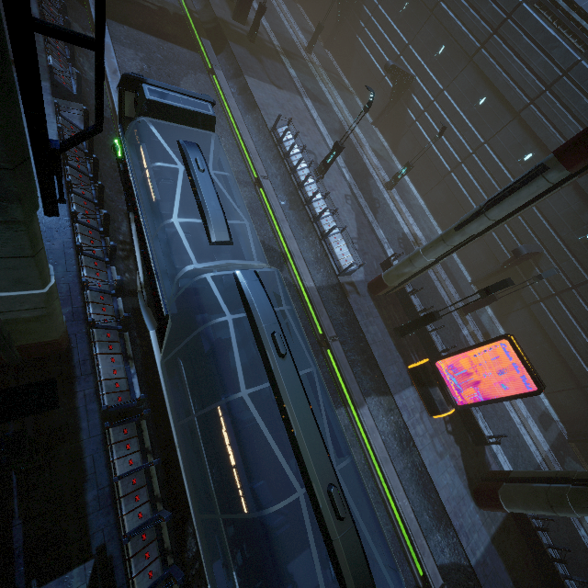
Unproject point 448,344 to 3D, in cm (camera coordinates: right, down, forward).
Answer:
(943, 305, 1791)

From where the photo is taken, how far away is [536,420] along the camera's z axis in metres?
18.9

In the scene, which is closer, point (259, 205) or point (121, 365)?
point (121, 365)

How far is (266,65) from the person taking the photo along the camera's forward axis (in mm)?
23156

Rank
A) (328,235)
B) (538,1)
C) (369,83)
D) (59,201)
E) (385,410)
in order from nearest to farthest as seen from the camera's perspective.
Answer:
(59,201), (385,410), (328,235), (538,1), (369,83)

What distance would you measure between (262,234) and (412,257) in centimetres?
768

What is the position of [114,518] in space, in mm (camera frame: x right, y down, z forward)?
(-4365, 5459, 7145)

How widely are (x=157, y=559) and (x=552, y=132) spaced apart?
28736mm

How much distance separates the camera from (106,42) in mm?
15492

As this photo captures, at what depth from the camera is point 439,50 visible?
2400 centimetres

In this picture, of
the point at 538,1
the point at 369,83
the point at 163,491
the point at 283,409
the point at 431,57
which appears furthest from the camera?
the point at 369,83

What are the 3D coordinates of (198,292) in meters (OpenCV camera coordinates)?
(-2.44, -0.04, 7.55)

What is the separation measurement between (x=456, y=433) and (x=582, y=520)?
10.0 meters

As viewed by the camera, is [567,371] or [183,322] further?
[567,371]

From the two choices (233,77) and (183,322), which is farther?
(233,77)

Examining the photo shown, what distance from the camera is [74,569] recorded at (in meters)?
6.47

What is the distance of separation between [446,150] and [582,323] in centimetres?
1595

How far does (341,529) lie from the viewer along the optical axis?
468 cm

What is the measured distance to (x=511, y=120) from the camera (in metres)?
21.0

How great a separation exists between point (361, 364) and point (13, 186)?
13619mm

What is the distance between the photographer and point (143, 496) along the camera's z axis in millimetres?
7301

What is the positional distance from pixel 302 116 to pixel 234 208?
17.5 metres

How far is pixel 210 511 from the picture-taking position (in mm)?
7012
